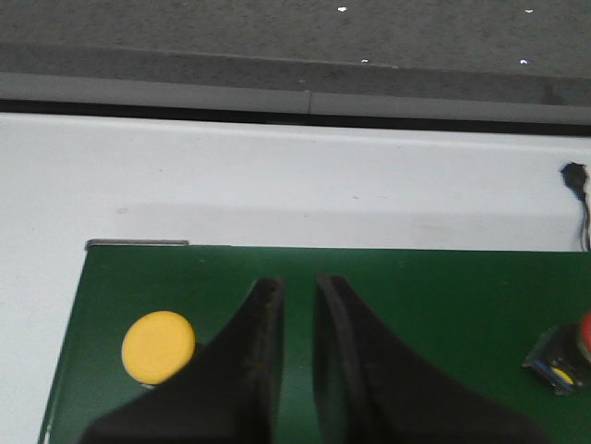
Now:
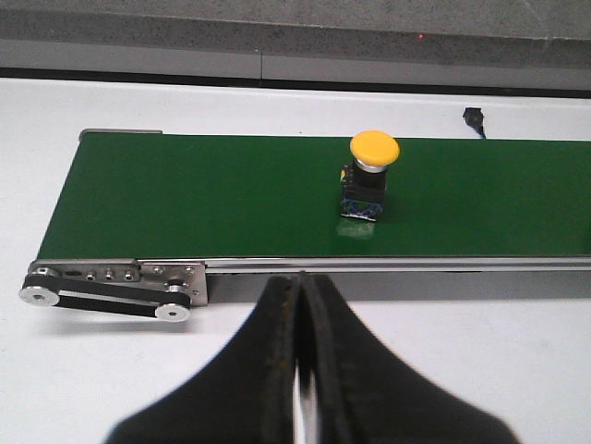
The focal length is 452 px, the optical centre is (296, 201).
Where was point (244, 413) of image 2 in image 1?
on the gripper
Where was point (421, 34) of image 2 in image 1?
[525, 77]
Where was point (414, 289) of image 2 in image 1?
out of view
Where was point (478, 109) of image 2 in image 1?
[582, 166]
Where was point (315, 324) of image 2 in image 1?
on the gripper
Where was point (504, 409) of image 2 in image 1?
out of view
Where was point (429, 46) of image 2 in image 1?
[534, 90]
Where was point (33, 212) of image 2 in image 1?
[39, 325]
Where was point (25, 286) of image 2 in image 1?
out of view
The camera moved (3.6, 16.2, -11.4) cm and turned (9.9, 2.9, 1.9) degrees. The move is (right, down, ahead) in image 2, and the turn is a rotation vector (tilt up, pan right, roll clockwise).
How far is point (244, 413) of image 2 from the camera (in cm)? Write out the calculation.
Match in image 1: it moves with the camera, so can't triangulate
Estimated depth ≈ 6.0 cm
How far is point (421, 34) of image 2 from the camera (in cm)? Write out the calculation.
Match in image 1: (525, 77)
Lens distortion: small
Corrected for the turn = (525, 77) rotated by (-9.9, -2.9, -1.9) degrees = (487, 153)
Parallax in y = 153 - 34 = 119 px
Pixels from centre = 153 - 201 = -48 px
Depth = (focal length · move down - pixels from centre · move ahead) / parallax = (452 · 16.2 - (-48) · (-11.4)) / 119 = (7322.4 - 547.2) / 119 = 6775.2 / 119 = 56.9 cm
